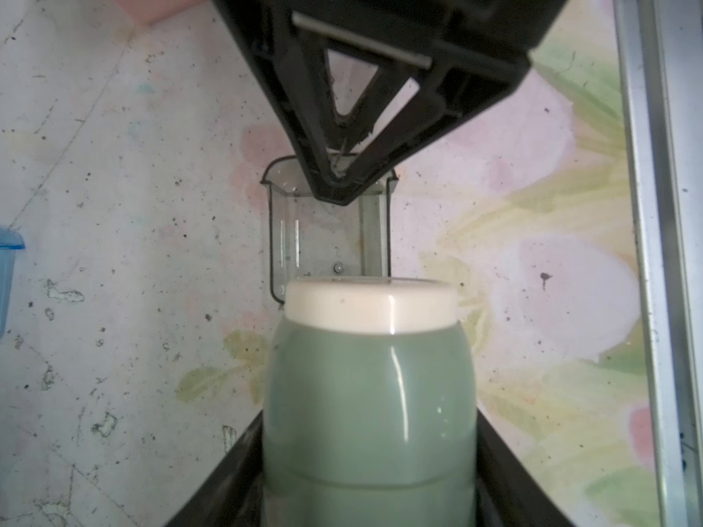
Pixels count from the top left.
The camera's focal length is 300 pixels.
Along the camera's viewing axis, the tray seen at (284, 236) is 0.152 metres out.
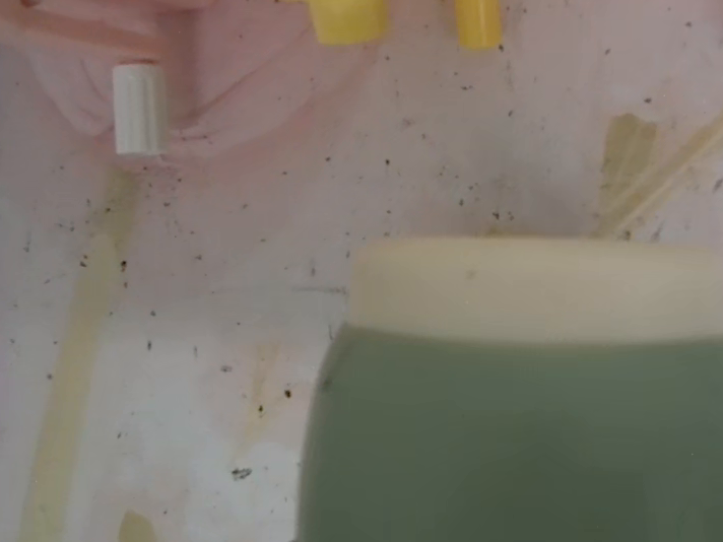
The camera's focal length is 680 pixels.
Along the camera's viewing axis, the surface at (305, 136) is 0.183 metres out.
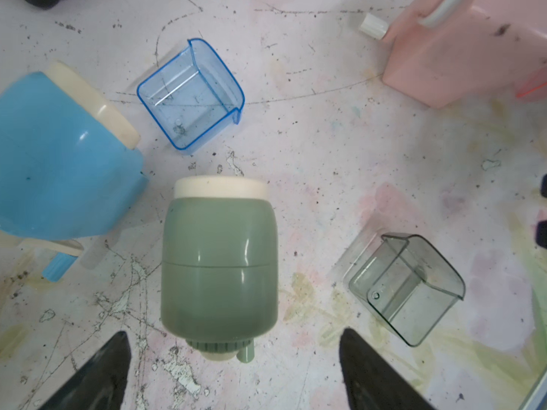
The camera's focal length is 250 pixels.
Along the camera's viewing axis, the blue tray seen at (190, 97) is 0.184 metres out.
